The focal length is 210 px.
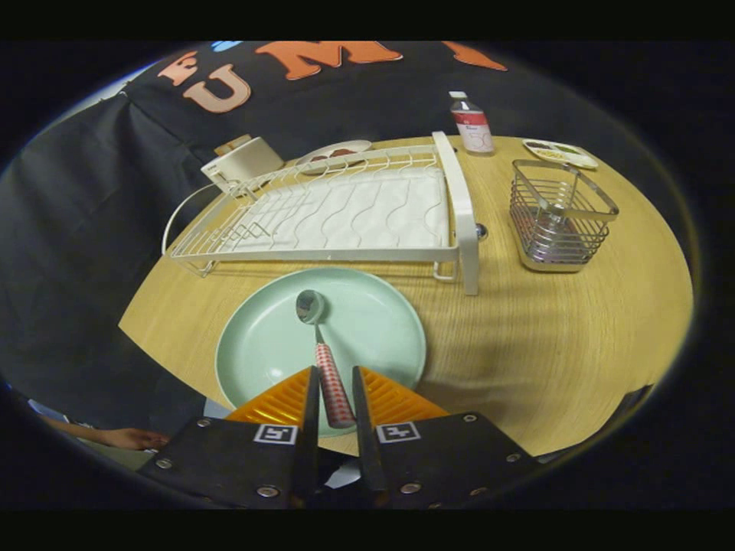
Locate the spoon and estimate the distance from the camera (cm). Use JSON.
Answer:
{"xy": [309, 306], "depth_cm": 21.5}

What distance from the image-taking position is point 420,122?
0.49m

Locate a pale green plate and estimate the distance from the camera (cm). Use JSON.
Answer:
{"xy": [380, 329], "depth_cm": 20.0}

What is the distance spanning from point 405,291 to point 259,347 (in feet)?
0.56

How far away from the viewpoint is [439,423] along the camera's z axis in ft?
0.23

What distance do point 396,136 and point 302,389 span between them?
2.178 feet

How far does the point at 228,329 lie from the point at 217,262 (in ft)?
0.70

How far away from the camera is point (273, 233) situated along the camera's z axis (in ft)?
1.16

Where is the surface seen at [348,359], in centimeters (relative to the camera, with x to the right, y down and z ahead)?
(-1.5, 7.9, 19.0)

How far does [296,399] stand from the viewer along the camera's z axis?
9.3 cm

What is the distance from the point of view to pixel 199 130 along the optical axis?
555 mm

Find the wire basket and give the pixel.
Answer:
(560, 218)

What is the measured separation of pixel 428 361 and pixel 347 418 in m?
0.10

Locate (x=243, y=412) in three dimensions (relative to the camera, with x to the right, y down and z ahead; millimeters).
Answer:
(-55, 66, 74)

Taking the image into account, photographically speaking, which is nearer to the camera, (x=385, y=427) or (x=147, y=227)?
(x=385, y=427)

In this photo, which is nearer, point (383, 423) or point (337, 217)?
point (383, 423)

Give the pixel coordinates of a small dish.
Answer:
[560, 153]

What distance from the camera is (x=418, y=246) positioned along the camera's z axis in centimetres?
26.6

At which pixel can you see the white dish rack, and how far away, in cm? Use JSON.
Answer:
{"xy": [349, 214], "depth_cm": 32.5}

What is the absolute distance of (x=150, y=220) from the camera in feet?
1.81

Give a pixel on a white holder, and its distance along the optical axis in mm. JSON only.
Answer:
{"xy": [242, 161], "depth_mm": 479}

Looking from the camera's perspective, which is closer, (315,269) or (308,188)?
(315,269)

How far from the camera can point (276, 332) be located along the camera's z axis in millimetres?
216
